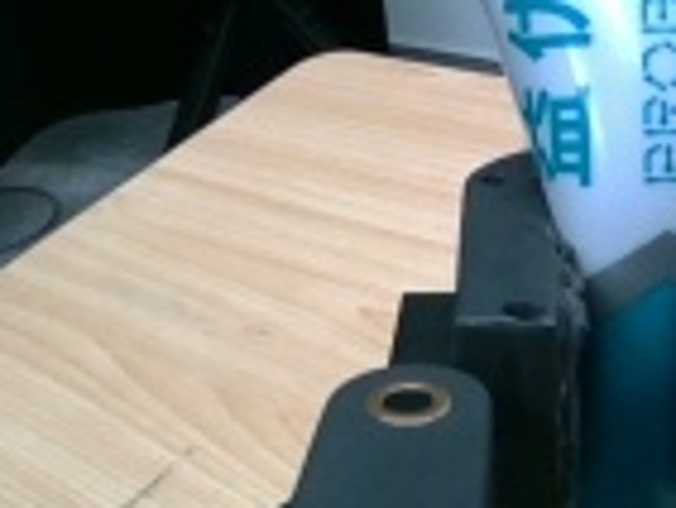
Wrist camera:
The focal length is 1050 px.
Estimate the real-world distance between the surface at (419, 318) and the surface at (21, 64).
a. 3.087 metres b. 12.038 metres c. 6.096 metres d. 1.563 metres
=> d
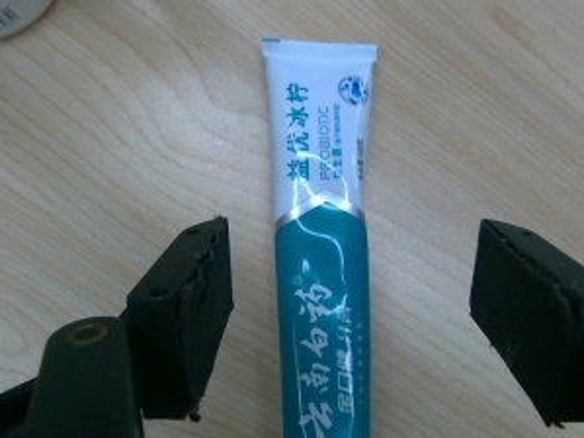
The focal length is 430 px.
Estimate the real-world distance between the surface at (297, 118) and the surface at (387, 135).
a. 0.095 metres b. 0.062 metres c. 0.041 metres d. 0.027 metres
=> c
